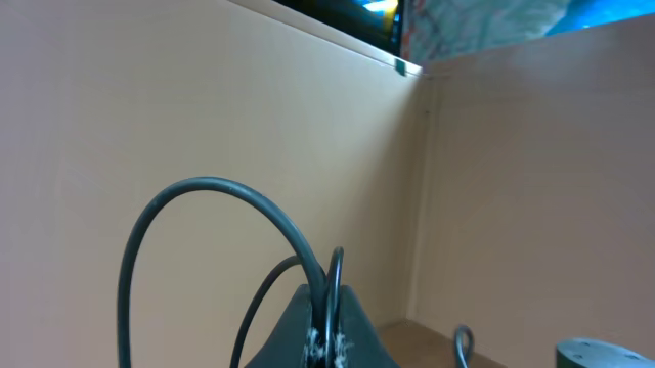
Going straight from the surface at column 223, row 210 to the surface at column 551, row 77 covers 78.7 centimetres.
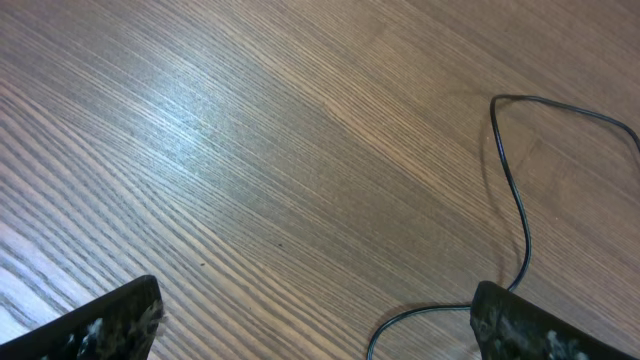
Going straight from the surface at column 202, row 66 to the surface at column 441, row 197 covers 21.3 centimetres.
